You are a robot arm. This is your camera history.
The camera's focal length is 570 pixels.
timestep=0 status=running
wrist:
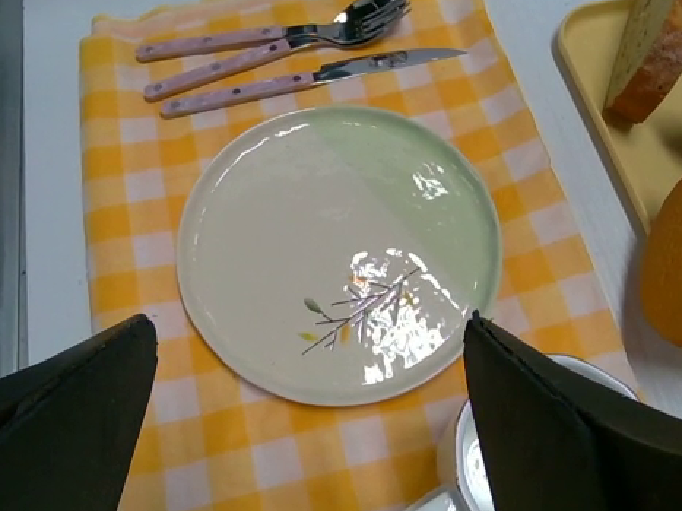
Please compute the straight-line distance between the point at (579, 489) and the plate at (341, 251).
Approx. 29.3 cm.
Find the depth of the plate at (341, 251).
Approx. 37.2 cm.
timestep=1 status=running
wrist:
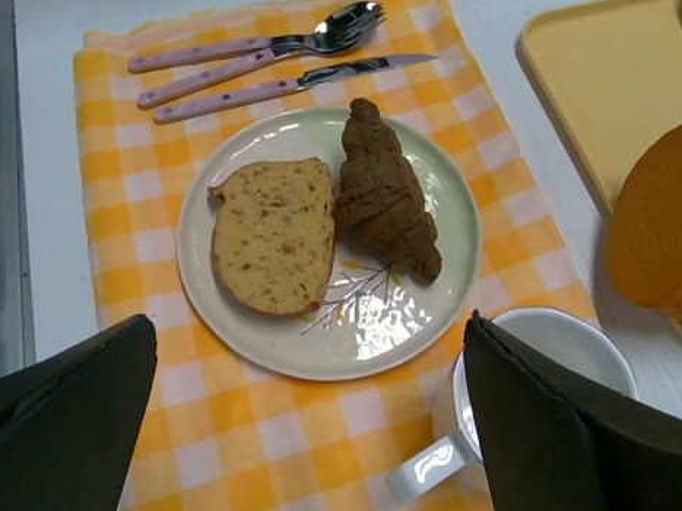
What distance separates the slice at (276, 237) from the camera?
Approx. 37.1 cm.
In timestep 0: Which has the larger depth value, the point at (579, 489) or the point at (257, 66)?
The point at (257, 66).
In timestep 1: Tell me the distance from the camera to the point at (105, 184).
Approx. 41.2 cm.
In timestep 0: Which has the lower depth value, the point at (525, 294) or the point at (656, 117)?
The point at (525, 294).
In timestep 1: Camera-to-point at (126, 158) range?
Approx. 42.4 cm.
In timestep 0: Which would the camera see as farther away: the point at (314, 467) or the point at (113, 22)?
The point at (113, 22).
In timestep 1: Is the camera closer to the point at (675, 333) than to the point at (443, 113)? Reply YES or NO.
YES.
